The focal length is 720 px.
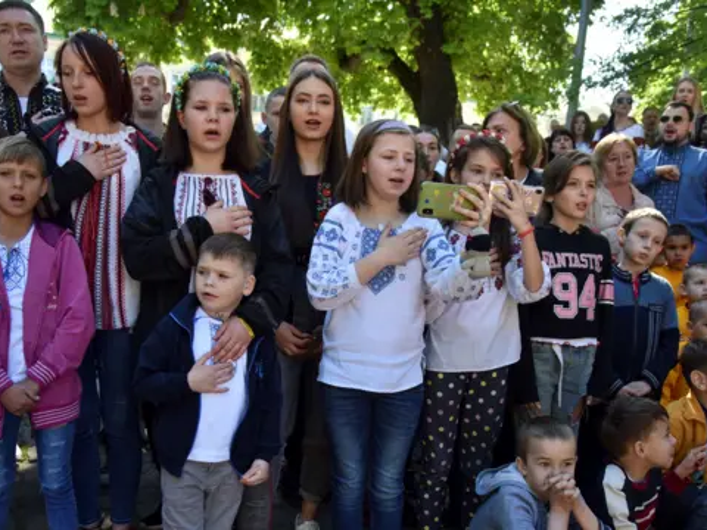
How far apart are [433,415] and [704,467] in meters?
1.35

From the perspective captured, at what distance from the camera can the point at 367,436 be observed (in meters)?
3.01

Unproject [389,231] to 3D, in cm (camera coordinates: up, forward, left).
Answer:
(13, 289, -15)

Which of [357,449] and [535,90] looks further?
[535,90]

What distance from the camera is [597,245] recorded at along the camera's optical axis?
337cm

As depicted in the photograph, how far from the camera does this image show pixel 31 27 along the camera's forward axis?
3687 millimetres

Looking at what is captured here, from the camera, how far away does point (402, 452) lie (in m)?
2.96

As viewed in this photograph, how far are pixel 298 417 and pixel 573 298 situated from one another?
57.2 inches

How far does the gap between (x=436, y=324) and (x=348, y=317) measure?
0.44 meters

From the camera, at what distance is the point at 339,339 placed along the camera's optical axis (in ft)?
9.63

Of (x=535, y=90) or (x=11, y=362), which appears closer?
(x=11, y=362)

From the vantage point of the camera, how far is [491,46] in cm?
1378

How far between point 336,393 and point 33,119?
6.43 feet

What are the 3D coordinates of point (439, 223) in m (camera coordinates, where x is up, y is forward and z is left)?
(0.18, 3.07, -0.37)

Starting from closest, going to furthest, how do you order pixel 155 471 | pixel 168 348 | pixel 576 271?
1. pixel 168 348
2. pixel 576 271
3. pixel 155 471

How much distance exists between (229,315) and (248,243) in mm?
286

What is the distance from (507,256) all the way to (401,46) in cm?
1039

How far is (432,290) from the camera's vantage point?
2848mm

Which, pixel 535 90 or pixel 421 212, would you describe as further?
pixel 535 90

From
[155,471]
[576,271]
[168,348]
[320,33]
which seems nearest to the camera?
[168,348]

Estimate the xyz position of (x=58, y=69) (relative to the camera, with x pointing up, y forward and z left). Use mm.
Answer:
(821, 3042, 1243)

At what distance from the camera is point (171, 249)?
109 inches

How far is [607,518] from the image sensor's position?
310 cm
